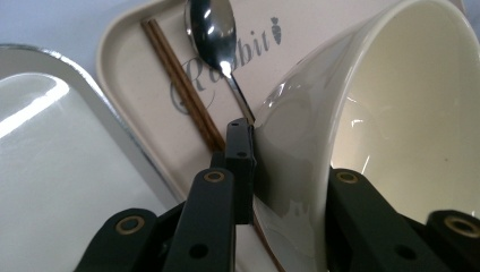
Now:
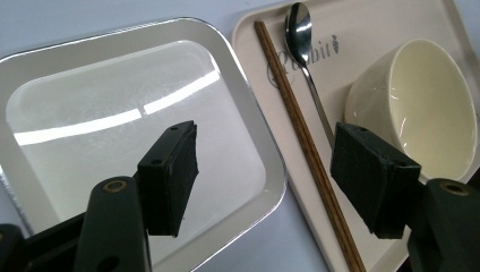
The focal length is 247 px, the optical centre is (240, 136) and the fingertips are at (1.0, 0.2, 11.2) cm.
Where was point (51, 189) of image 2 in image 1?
out of view
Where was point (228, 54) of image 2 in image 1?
[87, 85]
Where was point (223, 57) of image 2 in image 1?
[85, 89]
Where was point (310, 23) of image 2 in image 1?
[231, 8]
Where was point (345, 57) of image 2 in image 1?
[291, 47]
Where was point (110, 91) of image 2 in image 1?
out of view
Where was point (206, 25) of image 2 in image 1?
[40, 50]
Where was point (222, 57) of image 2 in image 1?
[84, 89]
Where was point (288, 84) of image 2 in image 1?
[202, 108]
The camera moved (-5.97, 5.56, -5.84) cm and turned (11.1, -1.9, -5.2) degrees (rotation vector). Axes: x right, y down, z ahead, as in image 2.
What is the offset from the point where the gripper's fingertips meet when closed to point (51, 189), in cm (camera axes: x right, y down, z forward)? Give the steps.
Match in image 1: out of view, so can't triangulate
Depth by eye ~ 14.0 cm
Right of the camera = (x - centre x) * depth / focal length = (51 - 240) * 14.0 / 247 = -10.7 cm
Down from the camera = (y - centre y) * depth / focal length = (189 - 136) * 14.0 / 247 = 3.0 cm
Offset = (right, down, depth) - fingertips = (-10.7, 3.0, 14.0) - (1.0, 0.2, 11.2) = (-11.7, 2.8, 2.8) cm
Would closing now pinch that exact spot? no
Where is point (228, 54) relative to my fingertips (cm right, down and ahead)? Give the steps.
Match in image 1: (87, 85)
Lens distortion: small
Without the rotation = (87, 85) rotated by (-11.1, 1.9, 5.2) degrees = (105, 121)
Disparity in x = 105 - 228 = -123 px
Pixels from centre = 105 - 240 = -135 px
Depth = (focal length * move right - pixels from centre * move ahead) / disparity = (247 * (-5.97) - (-135) * (-5.84)) / (-123) = (-1474.59 - 788.4) / (-123) = -2262.99 / (-123) = 18.4 cm
Right of the camera = (x - centre x) * depth / focal length = (228 - 240) * 18.4 / 247 = -0.9 cm
Down from the camera = (y - centre y) * depth / focal length = (54 - 136) * 18.4 / 247 = -6.1 cm
Offset = (right, down, depth) - fingertips = (-0.9, -6.1, 18.4) - (1.0, 0.2, 11.2) = (-1.9, -6.3, 7.2) cm
Would closing now pinch that exact spot? no
